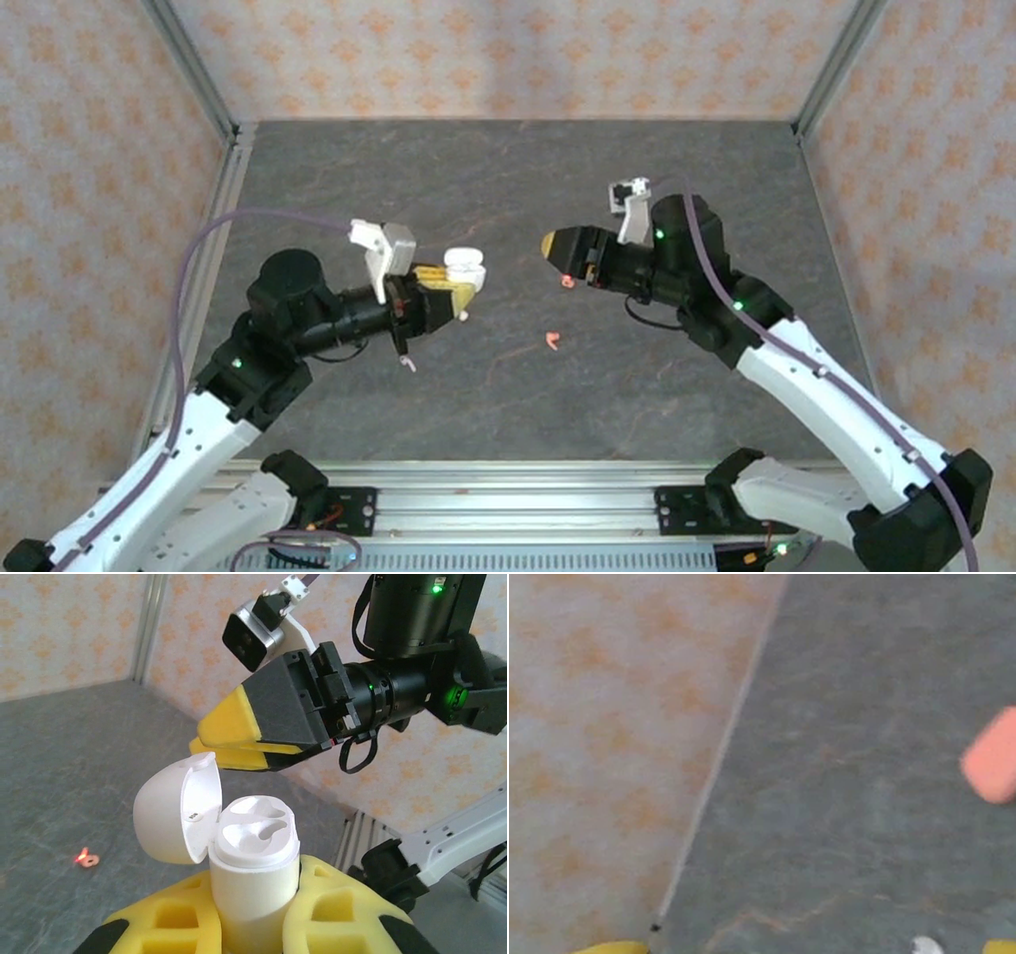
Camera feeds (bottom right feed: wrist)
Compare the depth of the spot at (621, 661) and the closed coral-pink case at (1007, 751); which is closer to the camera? the closed coral-pink case at (1007, 751)
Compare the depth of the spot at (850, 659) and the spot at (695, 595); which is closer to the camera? the spot at (850, 659)
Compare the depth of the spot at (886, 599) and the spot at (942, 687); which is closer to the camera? the spot at (942, 687)
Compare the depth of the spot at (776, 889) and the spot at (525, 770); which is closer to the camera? the spot at (776, 889)
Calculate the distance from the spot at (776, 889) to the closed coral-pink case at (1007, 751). 25.2 cm
